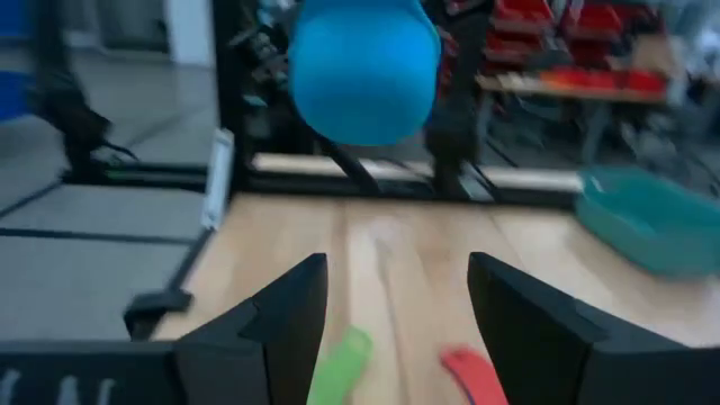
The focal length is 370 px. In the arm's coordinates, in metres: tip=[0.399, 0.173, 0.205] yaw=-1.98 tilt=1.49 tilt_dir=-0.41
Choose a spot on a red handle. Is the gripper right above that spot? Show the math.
Red handle: at (473, 377)
Going straight down, the gripper lands: below the picture
Error right in the picture ≈ 0.091 m
Error up in the picture ≈ 0.129 m
Picture right, in the arm's axes = (cos(yaw), sin(yaw)) = (cos(-1.98), sin(-1.98)) = (-0.398, -0.917)
Picture up, in the arm's axes = (-sin(yaw), cos(yaw)) = (0.917, -0.398)
Move = error right × picture right + error up × picture up = 0.091 × (-0.398, -0.917) + 0.129 × (0.917, -0.398) = (0.082, -0.135) m
Goal = tip + move = (0.399, 0.173) + (0.082, -0.135) = (0.481, 0.038) m
Length of the move = √(0.082² + (-0.135)²) = 0.158 m
Lined up (within 0.02 m)? 0.158 ≥ 0.02, so no
